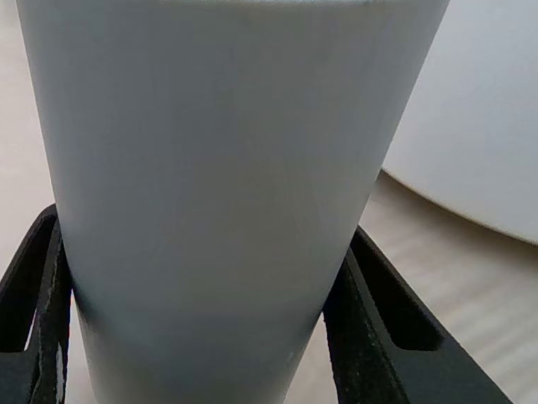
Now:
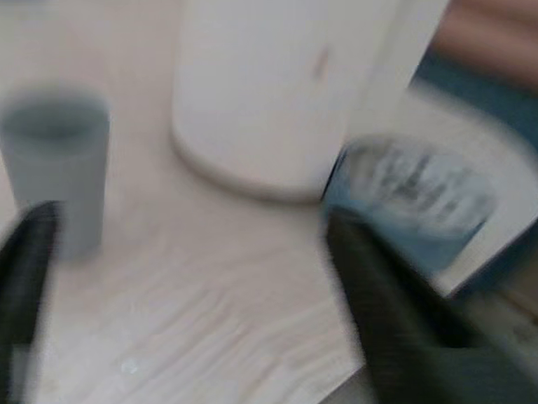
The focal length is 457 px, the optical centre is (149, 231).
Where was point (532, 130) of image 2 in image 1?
out of view
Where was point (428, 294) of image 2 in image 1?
on the gripper
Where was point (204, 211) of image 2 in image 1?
[491, 307]
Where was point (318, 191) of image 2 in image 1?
out of view
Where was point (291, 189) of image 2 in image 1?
out of view
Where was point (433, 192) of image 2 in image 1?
out of view
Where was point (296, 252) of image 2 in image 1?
out of view
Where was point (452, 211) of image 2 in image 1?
out of view
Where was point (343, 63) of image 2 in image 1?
out of view
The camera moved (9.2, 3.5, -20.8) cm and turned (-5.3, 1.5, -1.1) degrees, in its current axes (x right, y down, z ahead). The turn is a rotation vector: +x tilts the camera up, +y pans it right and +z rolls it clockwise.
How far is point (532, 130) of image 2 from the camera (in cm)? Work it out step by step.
In image 1: out of view, so can't triangulate
Depth ≈ 106.9 cm
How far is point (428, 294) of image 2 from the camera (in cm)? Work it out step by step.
In image 1: it moves with the camera, so can't triangulate
Depth ≈ 10.5 cm
